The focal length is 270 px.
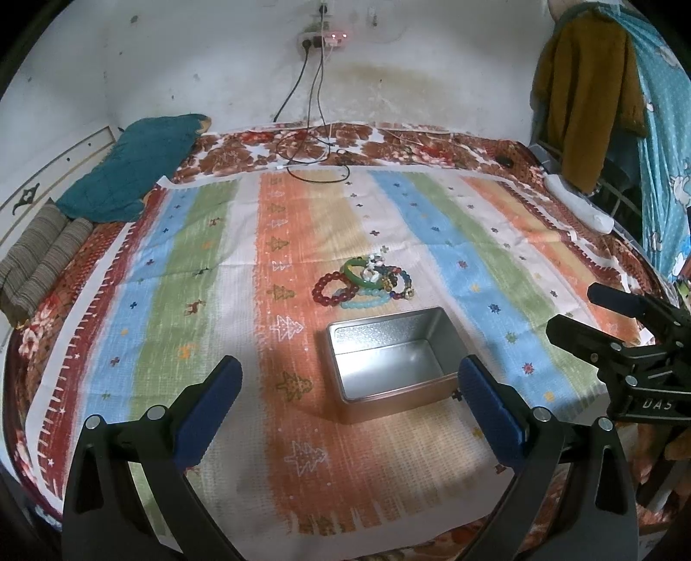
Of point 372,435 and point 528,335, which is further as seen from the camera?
point 528,335

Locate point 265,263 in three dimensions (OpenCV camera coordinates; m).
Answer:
(-0.143, -0.036, 0.432)

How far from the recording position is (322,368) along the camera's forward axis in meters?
0.306

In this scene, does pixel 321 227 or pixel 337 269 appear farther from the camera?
pixel 321 227

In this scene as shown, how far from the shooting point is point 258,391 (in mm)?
269

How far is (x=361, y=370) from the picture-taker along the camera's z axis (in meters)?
0.307

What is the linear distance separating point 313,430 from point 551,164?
58.14 inches

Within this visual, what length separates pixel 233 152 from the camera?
0.790 m

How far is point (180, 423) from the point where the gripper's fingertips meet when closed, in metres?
0.087

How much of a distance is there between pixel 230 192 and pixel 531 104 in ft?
5.002

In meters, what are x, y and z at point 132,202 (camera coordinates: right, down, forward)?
(-0.603, -0.230, 0.526)

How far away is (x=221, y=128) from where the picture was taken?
88.0 centimetres

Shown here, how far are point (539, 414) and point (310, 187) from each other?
672 millimetres

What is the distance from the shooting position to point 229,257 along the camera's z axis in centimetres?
43.5

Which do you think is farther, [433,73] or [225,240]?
[433,73]

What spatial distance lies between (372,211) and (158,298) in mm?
474

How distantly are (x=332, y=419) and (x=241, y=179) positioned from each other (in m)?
0.675

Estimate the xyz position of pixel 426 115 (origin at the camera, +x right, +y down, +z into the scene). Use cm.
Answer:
(34.3, -76.8, 99.1)

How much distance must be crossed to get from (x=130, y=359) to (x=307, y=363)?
0.861 feet

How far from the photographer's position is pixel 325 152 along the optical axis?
2.737ft

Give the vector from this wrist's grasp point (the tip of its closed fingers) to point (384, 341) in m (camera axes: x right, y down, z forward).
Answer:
(0.043, 0.035, 0.192)

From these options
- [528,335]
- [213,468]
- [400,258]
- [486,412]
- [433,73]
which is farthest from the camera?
[433,73]

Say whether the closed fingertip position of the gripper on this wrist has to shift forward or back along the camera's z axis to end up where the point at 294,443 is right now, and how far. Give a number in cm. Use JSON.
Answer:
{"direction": "forward", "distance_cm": 10.3}

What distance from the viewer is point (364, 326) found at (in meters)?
0.295

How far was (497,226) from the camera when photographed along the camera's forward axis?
0.608m

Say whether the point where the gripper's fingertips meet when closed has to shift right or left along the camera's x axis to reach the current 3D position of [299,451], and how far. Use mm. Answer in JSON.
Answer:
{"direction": "left", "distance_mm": 51}

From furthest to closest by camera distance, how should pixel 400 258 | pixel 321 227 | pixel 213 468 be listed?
1. pixel 321 227
2. pixel 400 258
3. pixel 213 468
